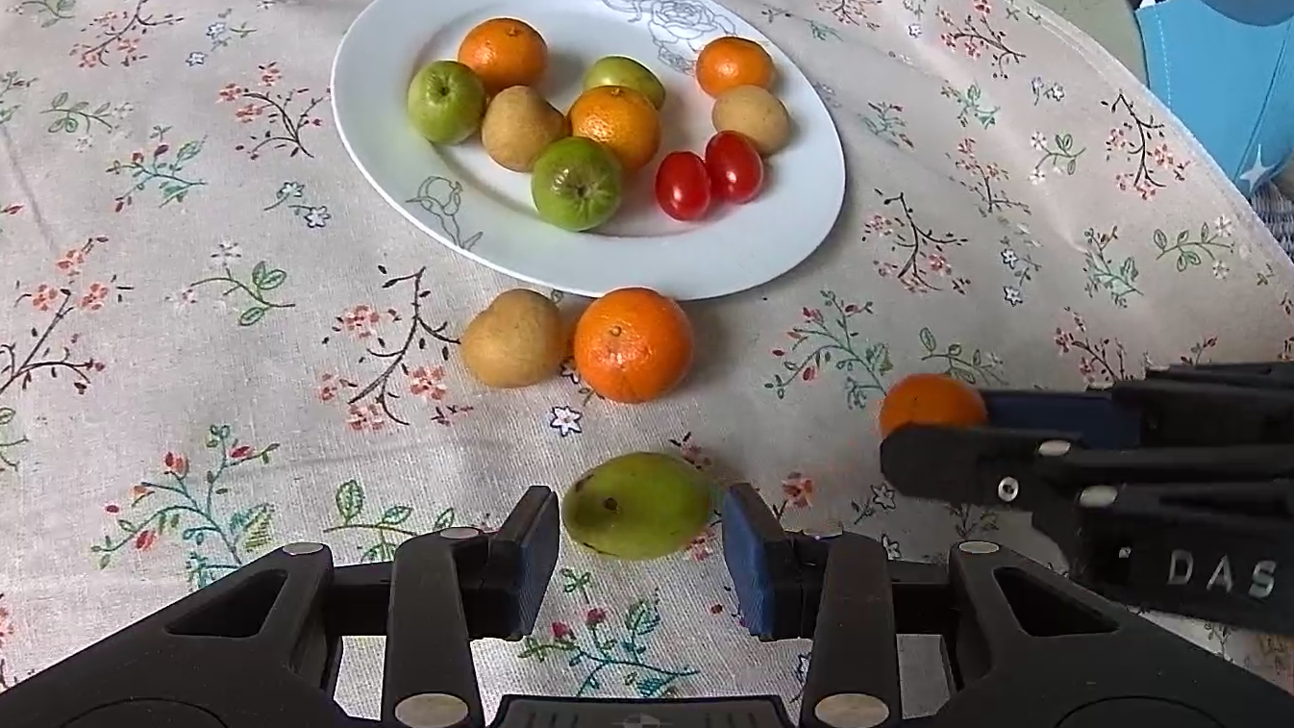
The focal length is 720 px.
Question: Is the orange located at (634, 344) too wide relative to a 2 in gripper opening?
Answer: No.

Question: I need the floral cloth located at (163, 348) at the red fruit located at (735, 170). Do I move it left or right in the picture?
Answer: Right.

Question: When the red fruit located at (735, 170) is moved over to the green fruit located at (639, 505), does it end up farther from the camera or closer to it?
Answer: Closer.

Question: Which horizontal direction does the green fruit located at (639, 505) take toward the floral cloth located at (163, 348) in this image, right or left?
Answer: Left.

